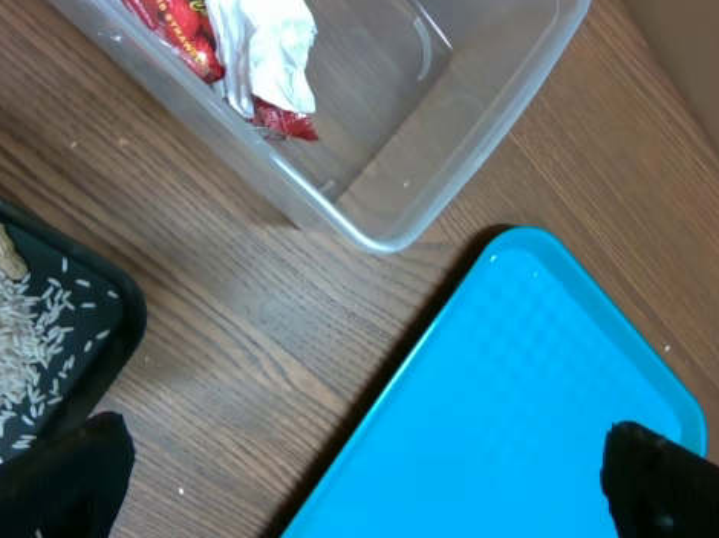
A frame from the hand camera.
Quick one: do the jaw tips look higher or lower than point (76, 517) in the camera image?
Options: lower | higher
higher
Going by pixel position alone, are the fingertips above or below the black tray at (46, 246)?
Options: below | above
below
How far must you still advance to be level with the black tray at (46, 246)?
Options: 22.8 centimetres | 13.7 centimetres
13.7 centimetres
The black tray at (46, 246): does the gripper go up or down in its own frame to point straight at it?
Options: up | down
down
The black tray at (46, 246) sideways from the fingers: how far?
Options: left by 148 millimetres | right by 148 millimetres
left by 148 millimetres
